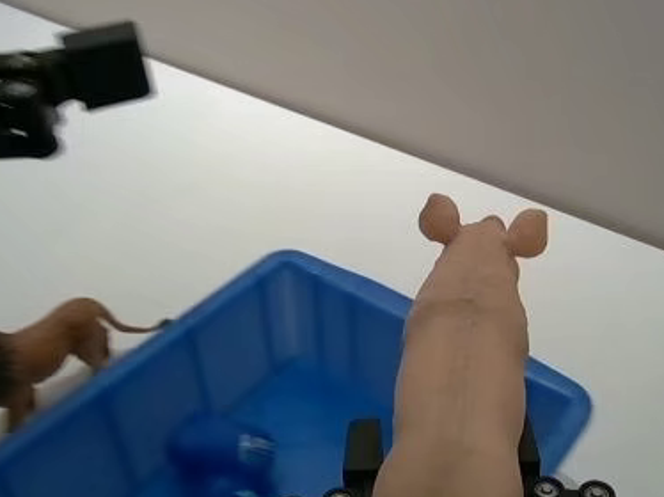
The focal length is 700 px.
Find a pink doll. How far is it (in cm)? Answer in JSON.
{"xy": [460, 371], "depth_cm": 14.8}
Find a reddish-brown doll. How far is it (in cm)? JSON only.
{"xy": [15, 355], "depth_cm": 32.6}
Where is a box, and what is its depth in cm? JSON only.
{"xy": [68, 458], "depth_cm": 28.5}
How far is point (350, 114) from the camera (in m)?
0.631
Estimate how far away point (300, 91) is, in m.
0.651
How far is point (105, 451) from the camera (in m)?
0.301
